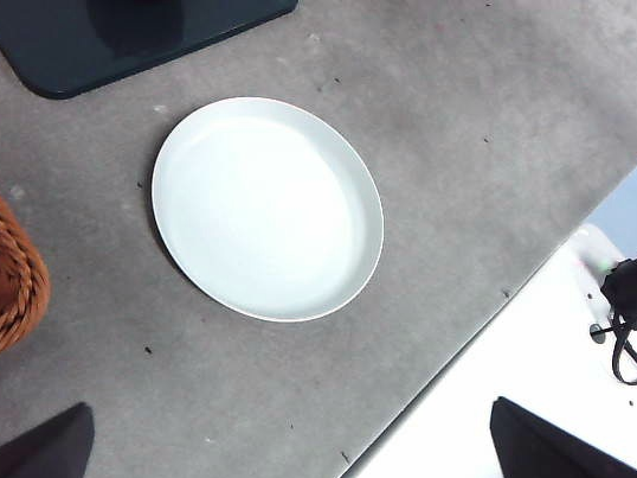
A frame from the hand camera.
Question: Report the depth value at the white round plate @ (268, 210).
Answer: 42.7 cm.

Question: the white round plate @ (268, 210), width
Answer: 18.8 cm.

